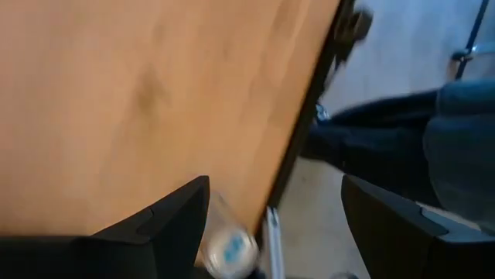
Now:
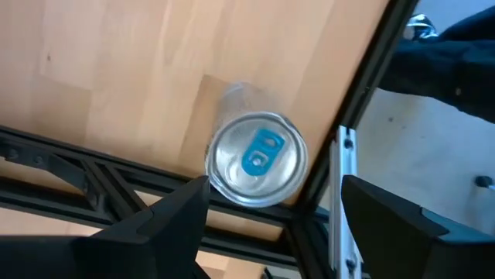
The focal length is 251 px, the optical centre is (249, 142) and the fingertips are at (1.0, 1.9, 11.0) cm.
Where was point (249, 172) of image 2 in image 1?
[226, 263]
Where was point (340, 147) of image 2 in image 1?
[269, 226]
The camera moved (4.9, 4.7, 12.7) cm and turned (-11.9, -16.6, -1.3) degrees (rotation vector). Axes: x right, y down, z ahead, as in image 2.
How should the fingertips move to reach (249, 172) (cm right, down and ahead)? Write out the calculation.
Same point in image 1: (226, 263)
Lens distortion: small
Corrected for the turn = (226, 263) rotated by (11.9, 16.6, 1.3) degrees = (297, 205)
Parallax in x = 297 − 249 = 48 px
Pixels from centre = 297 − 249 = 48 px
Depth = (focal length × move right − pixels from centre × move ahead) / parallax = (251 × 4.9 − 48 × 12.7) / 48 = (1229.9 − 609.6) / 48 = 620.3 / 48 = 12.9 cm
Right of the camera = (x − centre x) × depth / focal length = (249 − 249) × 12.9 / 251 = 0.0 cm
Down from the camera = (y − centre y) × depth / focal length = (172 − 142) × 12.9 / 251 = 1.5 cm
From the fingertips = (right, down, depth) − fingertips = (0.0, 1.5, 12.9) − (1.0, 1.9, 11.0) = (-1.0, -0.4, 1.9) cm
Is that point where the fingertips would close? no
